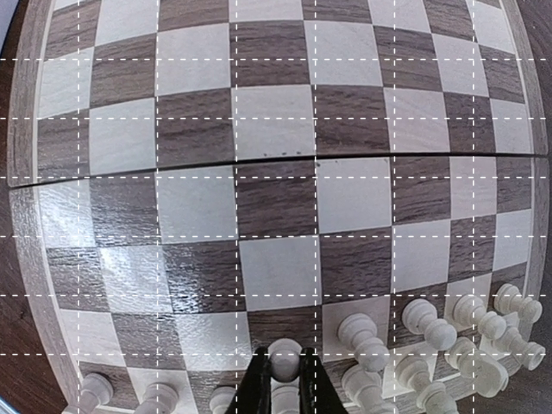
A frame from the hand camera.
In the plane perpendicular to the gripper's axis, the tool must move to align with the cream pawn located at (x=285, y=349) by 0.00 m to the left and 0.01 m up.
